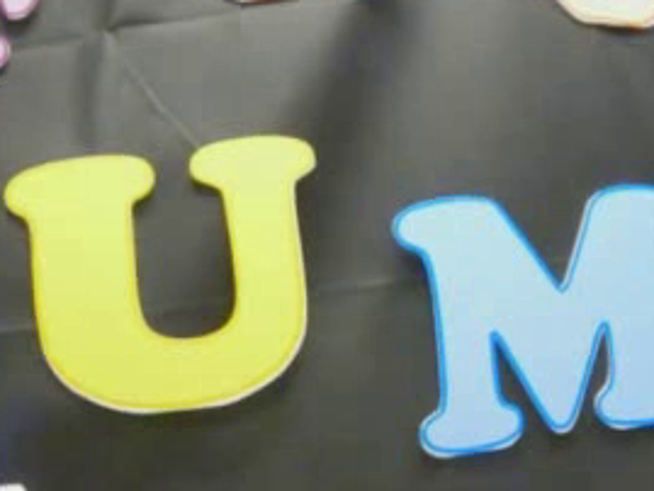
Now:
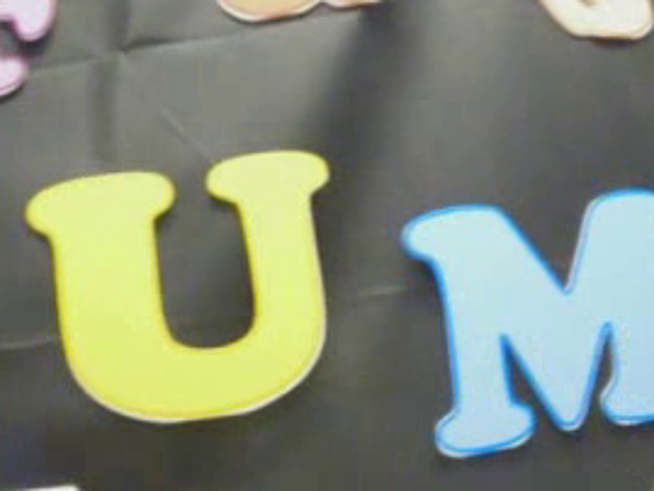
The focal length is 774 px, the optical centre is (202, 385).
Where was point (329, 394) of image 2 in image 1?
[309, 389]
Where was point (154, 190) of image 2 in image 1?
[135, 174]
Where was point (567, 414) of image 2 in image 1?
[559, 416]
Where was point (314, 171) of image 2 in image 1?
[301, 157]
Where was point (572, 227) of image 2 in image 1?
[570, 221]
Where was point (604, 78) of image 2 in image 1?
[609, 68]
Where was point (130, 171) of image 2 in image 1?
[112, 154]
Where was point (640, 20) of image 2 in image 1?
[650, 9]
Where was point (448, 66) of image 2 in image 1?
[446, 52]
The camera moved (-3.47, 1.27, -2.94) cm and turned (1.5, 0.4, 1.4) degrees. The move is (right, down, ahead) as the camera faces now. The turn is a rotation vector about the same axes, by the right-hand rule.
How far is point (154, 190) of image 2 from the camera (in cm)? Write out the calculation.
In image 1: (135, 174)
Lens distortion: too large to triangulate
Depth by eye ≈ 95.4 cm
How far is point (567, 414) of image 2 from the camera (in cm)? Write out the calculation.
In image 1: (559, 416)
Lens distortion: too large to triangulate
Depth by eye ≈ 90.4 cm
